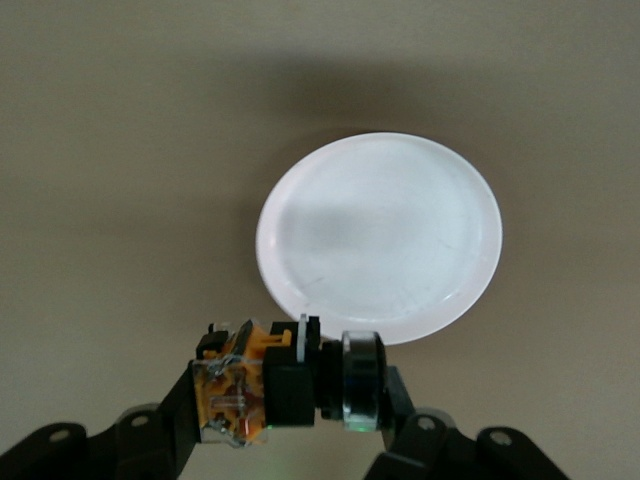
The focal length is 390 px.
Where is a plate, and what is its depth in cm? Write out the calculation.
Pixel: (378, 239)
Opposite edges: (259, 222), (499, 251)
Span in the image = √((499 − 259)² + (251 − 222)²) = 242 px
Physical span ≈ 18.3 cm
Distance from the camera = focal length × physical span ÷ span in the image = 390 × 18.3 ÷ 242 = 29.5 cm
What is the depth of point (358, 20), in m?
0.240
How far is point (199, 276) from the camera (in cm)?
33.5
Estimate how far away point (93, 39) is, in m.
0.252
